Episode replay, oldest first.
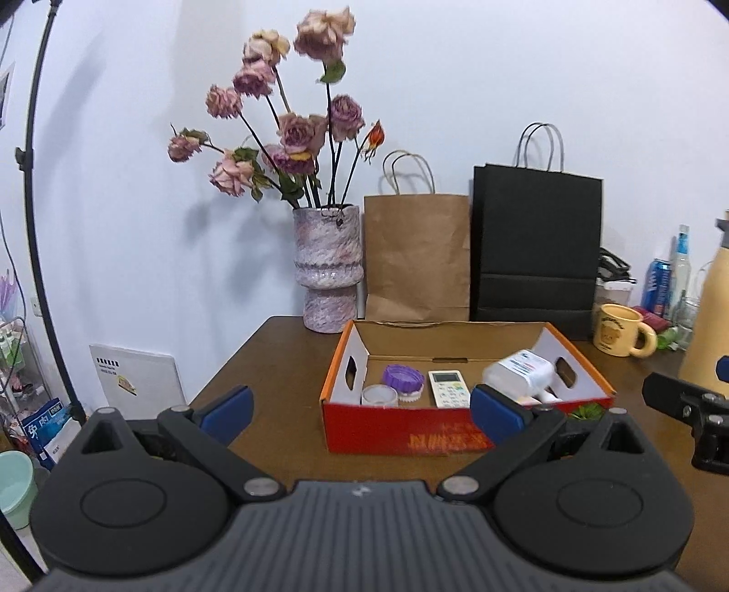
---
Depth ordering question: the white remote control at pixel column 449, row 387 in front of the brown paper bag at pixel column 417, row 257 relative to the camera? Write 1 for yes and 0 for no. 1
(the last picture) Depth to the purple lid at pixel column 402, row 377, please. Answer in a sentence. The photo places the purple lid at pixel column 402, row 377 at a depth of 43.5 cm.
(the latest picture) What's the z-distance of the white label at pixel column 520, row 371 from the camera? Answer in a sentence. The scene depth at the white label at pixel column 520, row 371 is 38.4 cm.
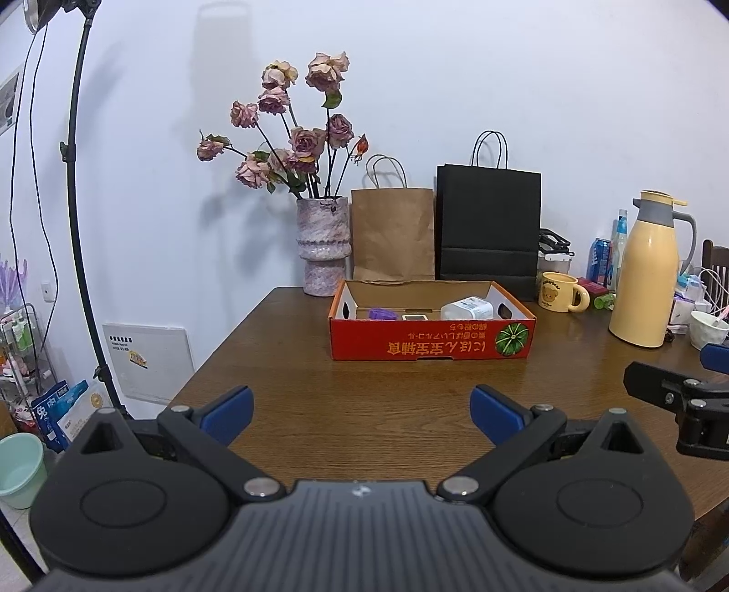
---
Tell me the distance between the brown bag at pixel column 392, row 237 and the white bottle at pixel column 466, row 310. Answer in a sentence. The brown bag at pixel column 392, row 237 and the white bottle at pixel column 466, row 310 are 32.8 cm apart.
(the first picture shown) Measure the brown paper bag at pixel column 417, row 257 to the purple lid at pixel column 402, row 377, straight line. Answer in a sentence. The Euclidean distance from the brown paper bag at pixel column 417, row 257 to the purple lid at pixel column 402, row 377 measures 28.0 cm.
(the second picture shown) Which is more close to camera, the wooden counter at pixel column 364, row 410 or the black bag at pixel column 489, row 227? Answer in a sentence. Of the black bag at pixel column 489, row 227 and the wooden counter at pixel column 364, row 410, the one nearer the lens is the wooden counter.
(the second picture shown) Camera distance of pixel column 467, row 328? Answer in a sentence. Judging by eye, pixel column 467, row 328 is 50.1 cm from the camera.
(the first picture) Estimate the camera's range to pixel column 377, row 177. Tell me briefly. Pixel column 377, row 177 sits 66.4 cm from the camera.
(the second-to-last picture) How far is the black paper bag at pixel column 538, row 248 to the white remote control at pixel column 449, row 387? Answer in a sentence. Measured in 3D, the distance from the black paper bag at pixel column 538, row 248 to the white remote control at pixel column 449, row 387 is 32.4 cm.
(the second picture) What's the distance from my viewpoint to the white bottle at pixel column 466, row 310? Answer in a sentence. The camera is separated from the white bottle at pixel column 466, row 310 by 57.1 cm.
